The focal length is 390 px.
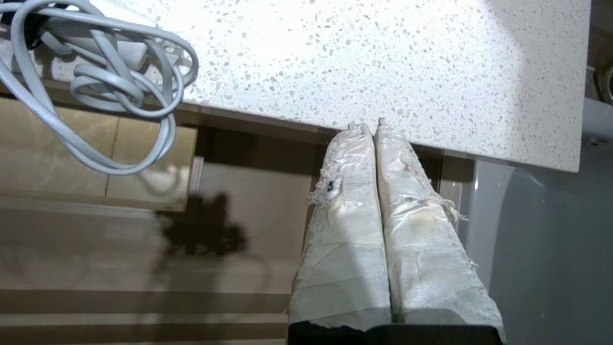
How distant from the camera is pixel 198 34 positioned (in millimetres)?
297

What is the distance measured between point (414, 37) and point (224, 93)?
0.182m

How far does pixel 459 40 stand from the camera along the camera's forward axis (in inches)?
14.46

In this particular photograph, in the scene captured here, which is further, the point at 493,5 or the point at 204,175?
the point at 204,175

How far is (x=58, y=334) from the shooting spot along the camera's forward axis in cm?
74.2

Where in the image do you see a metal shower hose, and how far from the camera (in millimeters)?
(609,85), 666 millimeters

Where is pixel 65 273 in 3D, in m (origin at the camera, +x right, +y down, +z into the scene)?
(-0.434, 0.182, 0.750)

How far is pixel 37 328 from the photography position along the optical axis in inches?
28.85

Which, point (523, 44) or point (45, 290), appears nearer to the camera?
point (523, 44)

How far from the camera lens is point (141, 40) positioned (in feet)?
0.819

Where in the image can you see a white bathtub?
(586, 245)

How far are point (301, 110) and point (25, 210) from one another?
2.129ft

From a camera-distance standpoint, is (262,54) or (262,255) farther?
(262,255)

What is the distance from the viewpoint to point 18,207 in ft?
2.380

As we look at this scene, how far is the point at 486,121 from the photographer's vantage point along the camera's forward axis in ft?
1.206

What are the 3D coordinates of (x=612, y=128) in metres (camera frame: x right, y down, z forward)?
(0.588, -0.084, 0.699)

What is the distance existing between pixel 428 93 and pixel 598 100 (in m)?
0.543

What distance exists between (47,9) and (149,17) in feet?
0.226

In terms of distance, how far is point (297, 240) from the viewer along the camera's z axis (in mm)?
891
